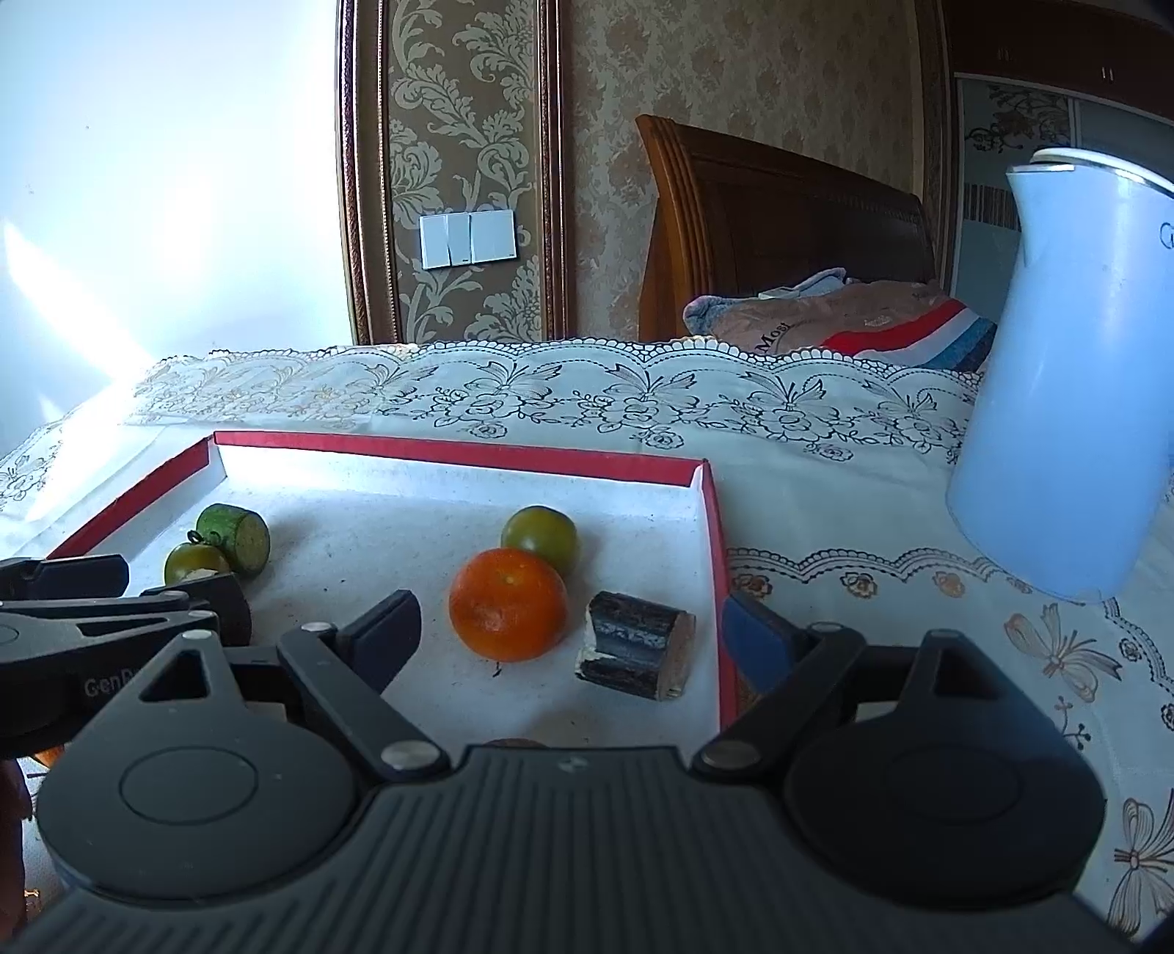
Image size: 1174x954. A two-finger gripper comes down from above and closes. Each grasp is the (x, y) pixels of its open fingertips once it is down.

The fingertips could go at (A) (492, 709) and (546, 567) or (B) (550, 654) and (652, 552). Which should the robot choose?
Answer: A

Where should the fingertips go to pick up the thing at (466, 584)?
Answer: [[457, 698], [588, 587]]

